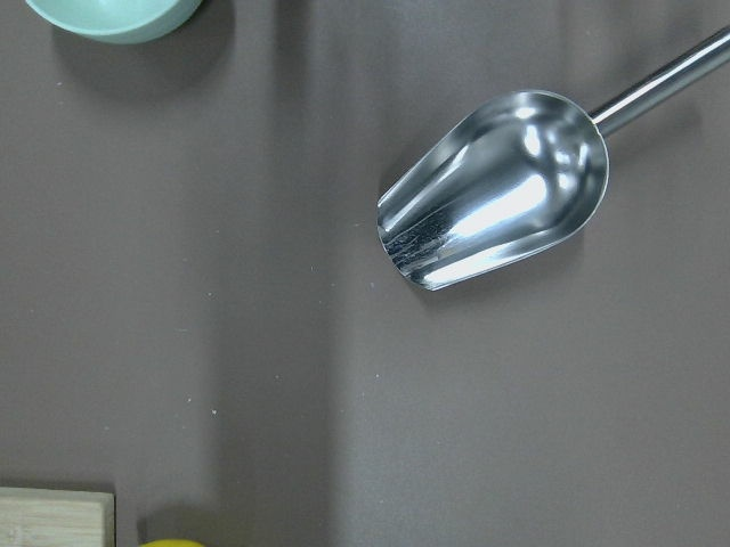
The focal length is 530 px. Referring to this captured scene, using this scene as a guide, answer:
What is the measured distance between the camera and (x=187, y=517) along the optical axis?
1.218 feet

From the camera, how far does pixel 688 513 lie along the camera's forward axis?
0.346 meters

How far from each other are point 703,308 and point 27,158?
47.9cm

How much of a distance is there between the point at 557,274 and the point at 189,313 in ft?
0.833

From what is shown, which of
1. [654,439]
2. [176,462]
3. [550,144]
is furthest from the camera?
[176,462]

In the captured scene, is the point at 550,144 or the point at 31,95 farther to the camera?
the point at 31,95

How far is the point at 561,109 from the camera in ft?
1.034

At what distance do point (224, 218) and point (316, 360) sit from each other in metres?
0.119

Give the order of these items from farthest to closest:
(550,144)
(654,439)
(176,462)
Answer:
(176,462) > (654,439) > (550,144)

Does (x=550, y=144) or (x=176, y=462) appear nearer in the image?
(x=550, y=144)

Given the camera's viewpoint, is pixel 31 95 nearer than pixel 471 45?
No

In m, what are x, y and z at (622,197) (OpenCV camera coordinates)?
(0.169, -0.049, 0.349)

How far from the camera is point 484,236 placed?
0.334 metres

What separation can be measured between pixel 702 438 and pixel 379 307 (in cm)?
22.9

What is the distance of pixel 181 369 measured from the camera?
0.372 m

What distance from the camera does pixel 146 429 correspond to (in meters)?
0.374

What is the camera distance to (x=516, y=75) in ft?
1.164

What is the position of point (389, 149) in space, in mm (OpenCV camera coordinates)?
(16, -84, 361)

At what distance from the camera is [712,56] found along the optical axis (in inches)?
11.65

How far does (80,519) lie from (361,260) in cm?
26.5

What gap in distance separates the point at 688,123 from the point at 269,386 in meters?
0.332

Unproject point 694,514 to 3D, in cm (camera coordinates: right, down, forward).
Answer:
(21.6, 16.0, 34.5)

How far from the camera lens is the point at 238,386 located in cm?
36.9
